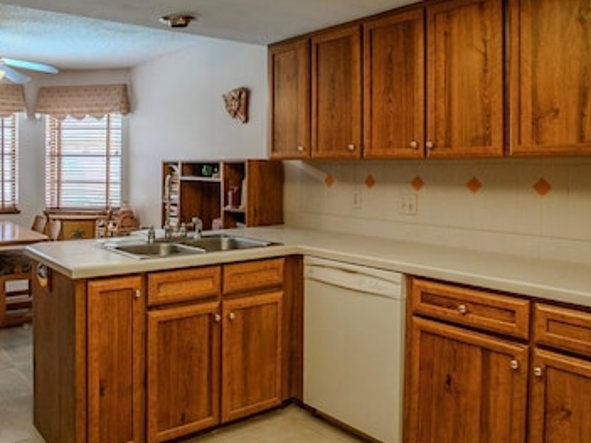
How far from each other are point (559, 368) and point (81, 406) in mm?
1864

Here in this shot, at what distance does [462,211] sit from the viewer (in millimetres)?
2924

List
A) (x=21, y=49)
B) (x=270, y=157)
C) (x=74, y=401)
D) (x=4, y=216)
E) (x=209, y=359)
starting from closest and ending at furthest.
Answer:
(x=74, y=401)
(x=209, y=359)
(x=270, y=157)
(x=21, y=49)
(x=4, y=216)

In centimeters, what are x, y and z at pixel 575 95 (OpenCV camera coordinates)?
(109, -51, 224)

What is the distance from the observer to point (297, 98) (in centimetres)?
335

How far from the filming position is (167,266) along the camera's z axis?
245cm

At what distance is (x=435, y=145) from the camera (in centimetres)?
269

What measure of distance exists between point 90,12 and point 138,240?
1.28m

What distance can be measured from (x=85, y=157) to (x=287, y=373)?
13.5 feet

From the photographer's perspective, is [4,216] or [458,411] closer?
[458,411]

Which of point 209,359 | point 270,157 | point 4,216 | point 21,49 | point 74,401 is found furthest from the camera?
point 4,216

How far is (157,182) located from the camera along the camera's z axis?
5411 mm

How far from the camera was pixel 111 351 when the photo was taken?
91.5 inches

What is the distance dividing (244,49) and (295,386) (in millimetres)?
2540

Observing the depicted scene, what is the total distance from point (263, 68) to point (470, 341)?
2.49 meters

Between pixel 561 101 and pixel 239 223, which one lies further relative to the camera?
pixel 239 223

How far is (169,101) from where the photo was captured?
5167 mm

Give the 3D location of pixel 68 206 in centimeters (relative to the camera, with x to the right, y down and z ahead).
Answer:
(-269, -18, 605)

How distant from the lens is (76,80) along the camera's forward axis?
592cm

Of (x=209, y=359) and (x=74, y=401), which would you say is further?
(x=209, y=359)

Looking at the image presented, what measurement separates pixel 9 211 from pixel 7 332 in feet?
6.88

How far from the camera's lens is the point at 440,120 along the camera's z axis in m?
2.66

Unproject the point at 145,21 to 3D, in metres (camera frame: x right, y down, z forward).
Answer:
(-0.85, -1.14, 2.87)
